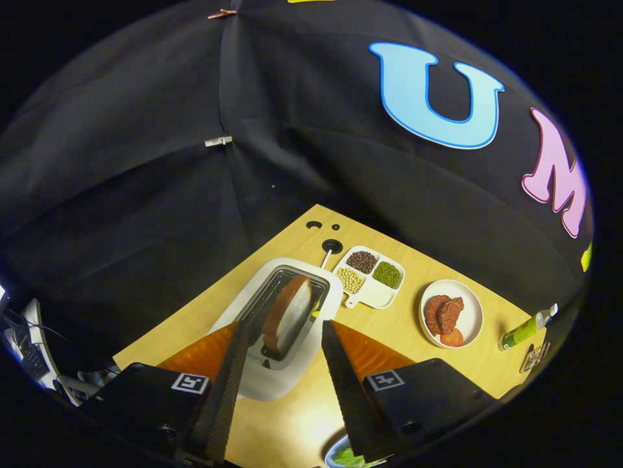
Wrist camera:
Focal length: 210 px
<question>does the bread slice at <288, 315> sit further than 9 centimeters away from the lens
Return a boolean.</question>
<answer>true</answer>
<question>How long would a straight line from the bread slice at <288, 315> to the desk at <416, 351> be? Answer in a sentence.</question>
<answer>The segment joining the bread slice at <288, 315> and the desk at <416, 351> has a length of 33.8 centimeters.</answer>
<question>What's the range from the camera to the plate at <452, 313>? Tell me briefly.</question>
<answer>The camera depth at the plate at <452, 313> is 37.5 centimeters.</answer>
